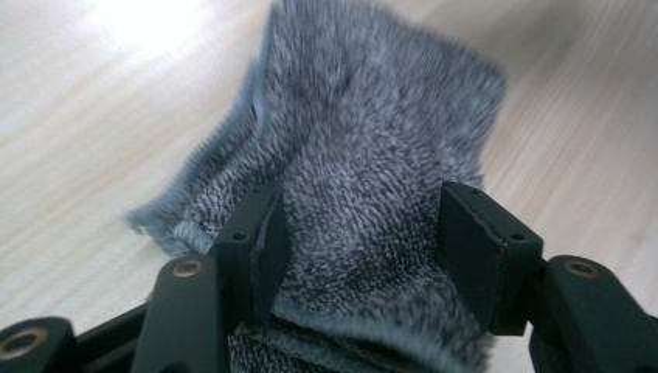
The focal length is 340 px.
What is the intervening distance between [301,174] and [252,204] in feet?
0.073

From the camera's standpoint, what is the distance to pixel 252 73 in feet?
0.366

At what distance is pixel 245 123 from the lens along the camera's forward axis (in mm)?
102

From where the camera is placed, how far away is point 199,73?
14.5 cm

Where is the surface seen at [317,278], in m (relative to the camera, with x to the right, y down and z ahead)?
(-0.003, 0.024, 0.087)

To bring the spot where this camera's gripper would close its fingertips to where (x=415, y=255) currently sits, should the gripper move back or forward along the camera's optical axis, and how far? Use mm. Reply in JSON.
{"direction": "back", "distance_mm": 20}

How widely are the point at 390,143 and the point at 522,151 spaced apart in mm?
81

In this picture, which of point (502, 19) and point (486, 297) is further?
point (502, 19)

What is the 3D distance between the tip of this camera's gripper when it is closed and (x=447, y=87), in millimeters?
55

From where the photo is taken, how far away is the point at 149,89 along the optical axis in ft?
0.459

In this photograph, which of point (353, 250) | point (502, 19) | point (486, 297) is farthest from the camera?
point (502, 19)

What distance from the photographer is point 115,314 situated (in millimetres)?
107

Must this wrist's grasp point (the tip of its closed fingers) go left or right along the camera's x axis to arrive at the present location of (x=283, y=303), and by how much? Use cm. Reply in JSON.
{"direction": "left", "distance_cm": 2.2}

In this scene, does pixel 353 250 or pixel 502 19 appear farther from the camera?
pixel 502 19

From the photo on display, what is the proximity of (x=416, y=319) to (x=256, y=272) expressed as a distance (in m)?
0.044

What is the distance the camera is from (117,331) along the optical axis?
58 millimetres

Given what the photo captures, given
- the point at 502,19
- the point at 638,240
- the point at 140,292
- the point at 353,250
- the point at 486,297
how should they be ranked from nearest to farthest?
the point at 486,297
the point at 353,250
the point at 140,292
the point at 638,240
the point at 502,19

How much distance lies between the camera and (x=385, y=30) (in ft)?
0.415

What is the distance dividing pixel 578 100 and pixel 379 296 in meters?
0.151

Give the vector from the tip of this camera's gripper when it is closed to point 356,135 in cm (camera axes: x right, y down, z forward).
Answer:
(-0.2, -2.2, -0.9)

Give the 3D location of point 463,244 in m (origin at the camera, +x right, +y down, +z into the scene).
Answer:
(0.032, 0.014, 0.079)

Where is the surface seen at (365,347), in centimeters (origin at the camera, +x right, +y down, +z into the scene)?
(1.0, 4.1, 8.4)

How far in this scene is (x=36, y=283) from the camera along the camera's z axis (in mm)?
108

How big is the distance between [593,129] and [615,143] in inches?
0.44

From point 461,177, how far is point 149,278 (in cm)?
10.9

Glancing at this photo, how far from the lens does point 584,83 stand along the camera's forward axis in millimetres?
168

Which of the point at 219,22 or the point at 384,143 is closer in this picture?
the point at 384,143
